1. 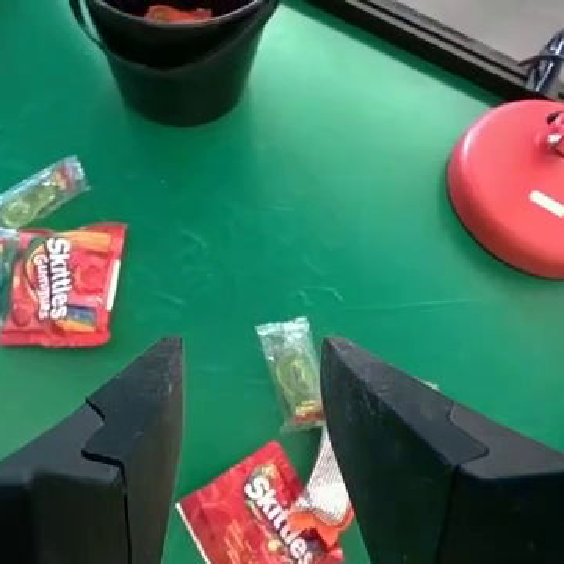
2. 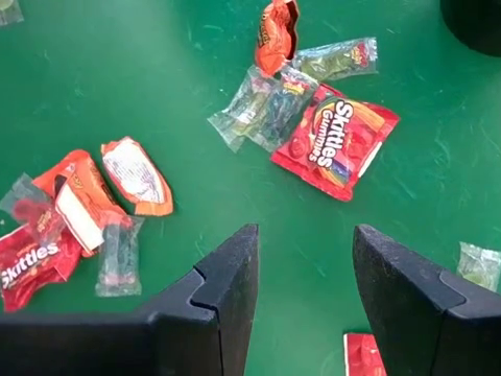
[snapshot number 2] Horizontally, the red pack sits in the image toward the right.
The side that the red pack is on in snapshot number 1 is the left.
